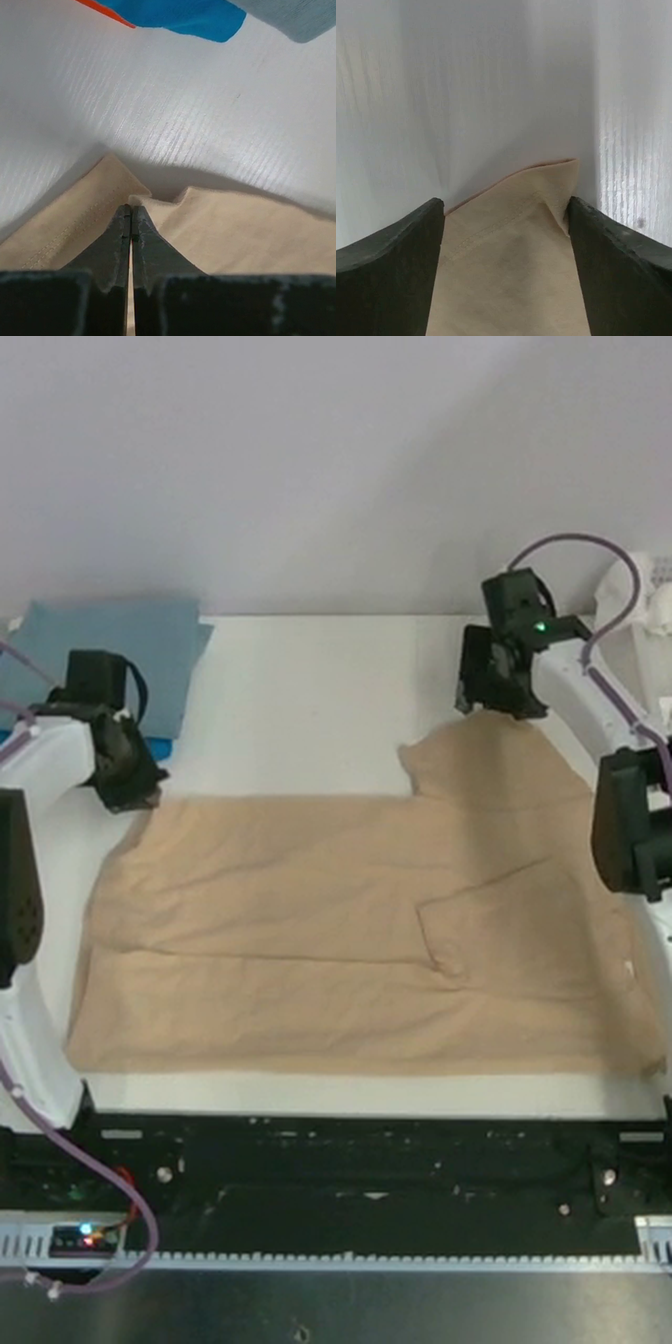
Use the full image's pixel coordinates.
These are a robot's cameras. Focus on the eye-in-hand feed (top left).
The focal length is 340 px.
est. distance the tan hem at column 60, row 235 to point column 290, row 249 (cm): 14.6
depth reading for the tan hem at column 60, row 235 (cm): 17.4
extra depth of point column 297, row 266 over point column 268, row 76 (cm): 6.0
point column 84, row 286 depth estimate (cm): 3.7
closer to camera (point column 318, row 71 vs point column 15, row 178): point column 15, row 178
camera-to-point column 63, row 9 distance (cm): 13.4
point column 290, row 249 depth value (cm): 22.5
